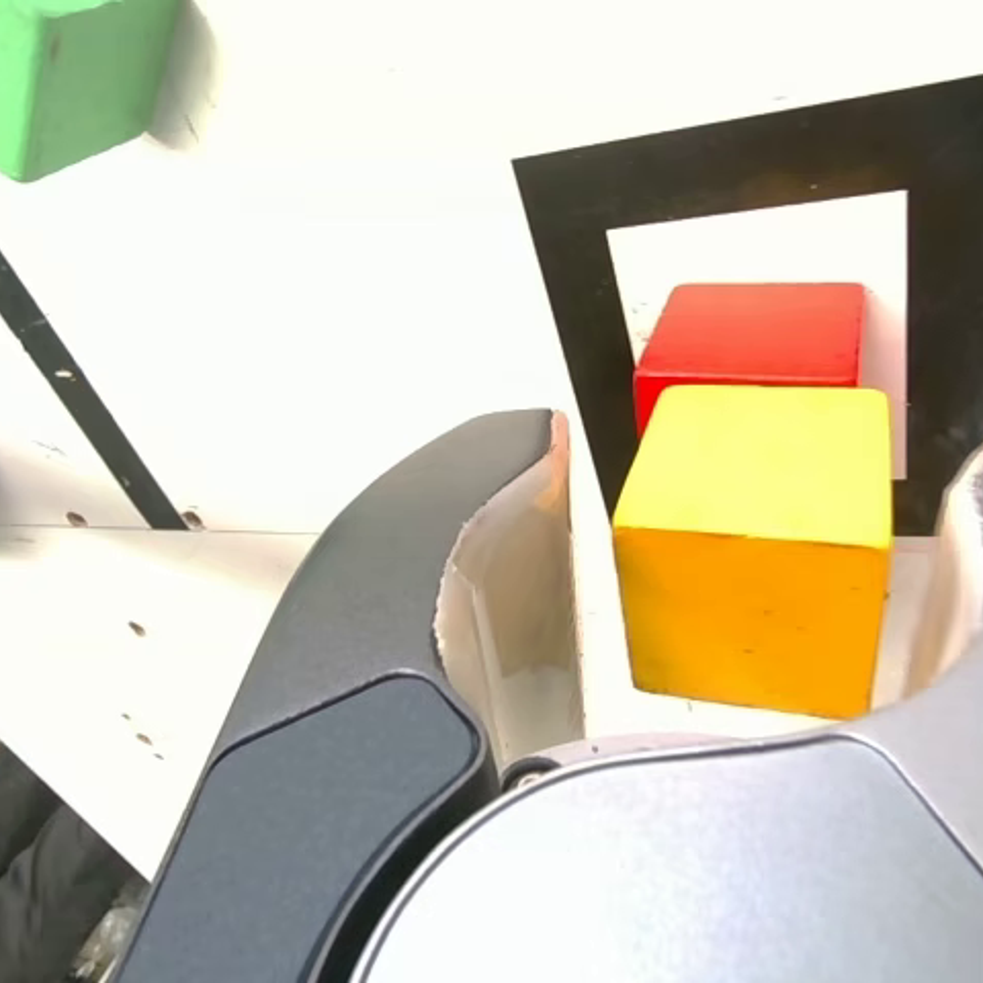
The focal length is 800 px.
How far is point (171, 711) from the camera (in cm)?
41.1
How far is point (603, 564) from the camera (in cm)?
24.4
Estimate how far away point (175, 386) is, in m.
0.253
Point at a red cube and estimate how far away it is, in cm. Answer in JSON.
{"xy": [754, 332], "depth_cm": 15.5}
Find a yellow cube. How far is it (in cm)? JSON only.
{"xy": [754, 541], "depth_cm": 10.6}
